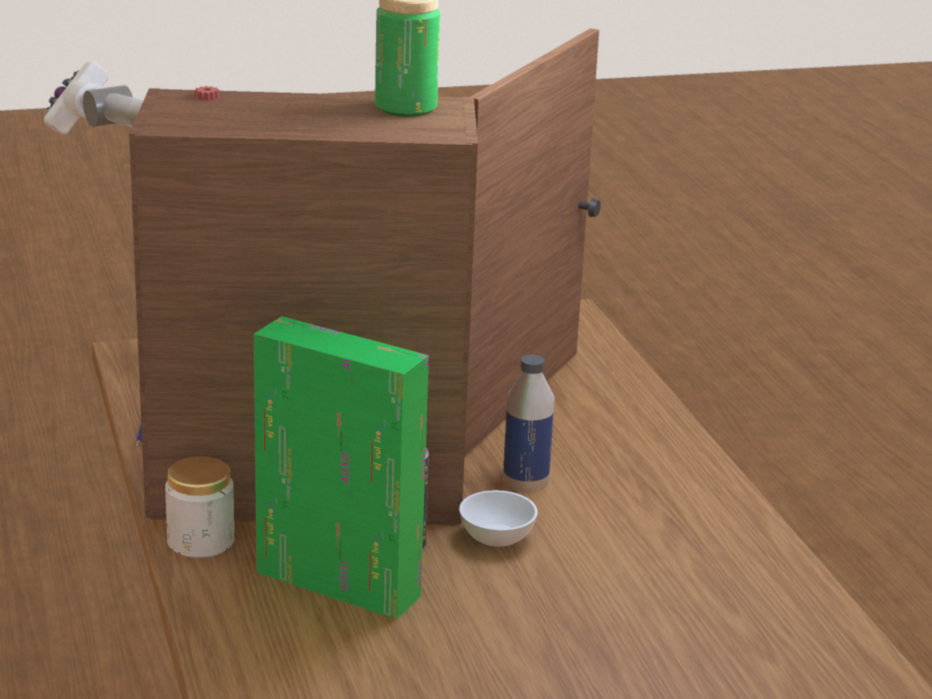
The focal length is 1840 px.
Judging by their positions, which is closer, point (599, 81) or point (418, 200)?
point (418, 200)

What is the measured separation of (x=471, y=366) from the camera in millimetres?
2413

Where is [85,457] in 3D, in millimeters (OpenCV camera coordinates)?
(-897, 255, 4337)

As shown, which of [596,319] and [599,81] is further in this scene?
[599,81]

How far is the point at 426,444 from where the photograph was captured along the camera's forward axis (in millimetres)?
2254

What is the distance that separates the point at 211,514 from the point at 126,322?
9.603ft

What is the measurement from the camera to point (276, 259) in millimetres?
2144

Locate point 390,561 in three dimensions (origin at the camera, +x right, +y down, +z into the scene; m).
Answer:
(-0.086, 0.239, 2.080)

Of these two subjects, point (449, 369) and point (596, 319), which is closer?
point (449, 369)

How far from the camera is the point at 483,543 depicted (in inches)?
88.72

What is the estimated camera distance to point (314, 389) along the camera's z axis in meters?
2.041

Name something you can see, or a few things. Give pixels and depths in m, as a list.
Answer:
- bottle (528, 429): 2.348 m

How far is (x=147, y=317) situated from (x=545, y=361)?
69.1 cm

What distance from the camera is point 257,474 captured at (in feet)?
6.983

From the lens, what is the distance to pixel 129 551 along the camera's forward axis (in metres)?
3.972

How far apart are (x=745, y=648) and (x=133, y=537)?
220.6cm

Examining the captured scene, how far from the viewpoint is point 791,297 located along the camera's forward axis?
5.360 metres

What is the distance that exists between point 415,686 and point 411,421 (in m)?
0.288
